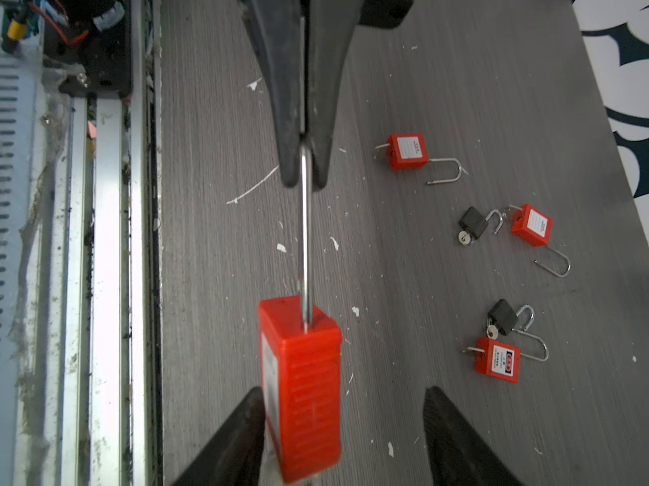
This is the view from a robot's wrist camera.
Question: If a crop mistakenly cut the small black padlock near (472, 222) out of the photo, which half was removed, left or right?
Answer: right

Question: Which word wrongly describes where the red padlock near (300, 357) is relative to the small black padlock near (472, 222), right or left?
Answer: right

